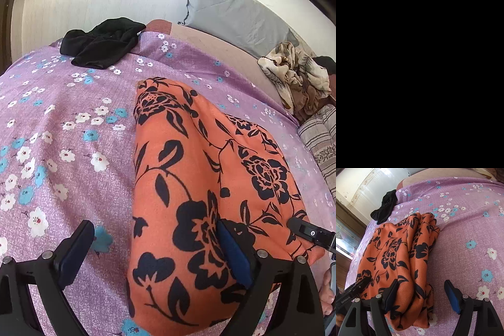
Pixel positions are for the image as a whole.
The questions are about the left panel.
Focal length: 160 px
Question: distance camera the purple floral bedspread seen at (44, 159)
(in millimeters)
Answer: I'd estimate 127 mm.

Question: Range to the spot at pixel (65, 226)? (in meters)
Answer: Roughly 0.101 m from the viewpoint.

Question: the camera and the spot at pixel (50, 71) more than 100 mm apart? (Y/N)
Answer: Y

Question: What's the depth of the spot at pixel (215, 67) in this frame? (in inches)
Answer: Looks like 18.7 in.

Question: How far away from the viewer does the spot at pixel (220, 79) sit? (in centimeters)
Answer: Depth: 51.2 cm.

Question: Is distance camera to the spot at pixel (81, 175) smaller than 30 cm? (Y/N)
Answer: Y

